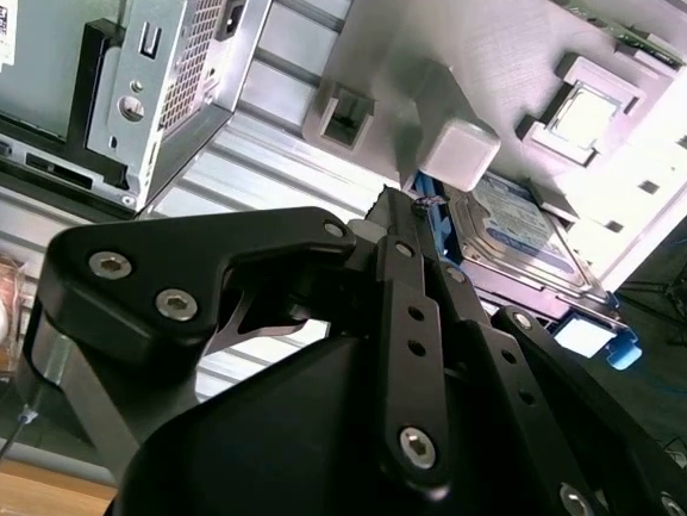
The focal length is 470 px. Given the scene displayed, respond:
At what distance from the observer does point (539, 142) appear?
328mm

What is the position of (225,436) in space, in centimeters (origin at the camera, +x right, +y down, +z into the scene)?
(-1.5, 2.3, 6.2)

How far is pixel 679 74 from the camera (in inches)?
11.23

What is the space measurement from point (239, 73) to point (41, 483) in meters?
0.842

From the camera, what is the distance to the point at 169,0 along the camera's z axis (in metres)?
0.153

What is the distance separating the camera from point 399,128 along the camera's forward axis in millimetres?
340

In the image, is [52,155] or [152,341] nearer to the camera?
[152,341]

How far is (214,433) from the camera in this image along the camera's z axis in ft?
0.204

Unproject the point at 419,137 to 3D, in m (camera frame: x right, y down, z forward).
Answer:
(0.055, -0.087, 0.338)

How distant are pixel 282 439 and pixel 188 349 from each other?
0.065 ft

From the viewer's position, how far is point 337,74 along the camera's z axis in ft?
1.062

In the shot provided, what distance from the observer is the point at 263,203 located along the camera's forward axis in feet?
1.270

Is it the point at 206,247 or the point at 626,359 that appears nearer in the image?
the point at 206,247

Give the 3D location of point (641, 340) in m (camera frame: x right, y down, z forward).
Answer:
(0.939, 0.259, 1.452)

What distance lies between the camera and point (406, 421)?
0.225 ft

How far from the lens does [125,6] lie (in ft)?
0.552

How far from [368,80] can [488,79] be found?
0.082 meters

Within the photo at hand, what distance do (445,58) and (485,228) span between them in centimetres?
13.2

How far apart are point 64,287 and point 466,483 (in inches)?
2.63

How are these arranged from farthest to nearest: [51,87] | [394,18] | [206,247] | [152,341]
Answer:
1. [394,18]
2. [51,87]
3. [206,247]
4. [152,341]

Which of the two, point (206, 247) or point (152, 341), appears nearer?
point (152, 341)

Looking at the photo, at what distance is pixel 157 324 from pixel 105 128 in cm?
14.1

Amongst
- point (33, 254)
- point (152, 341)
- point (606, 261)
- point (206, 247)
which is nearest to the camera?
point (152, 341)
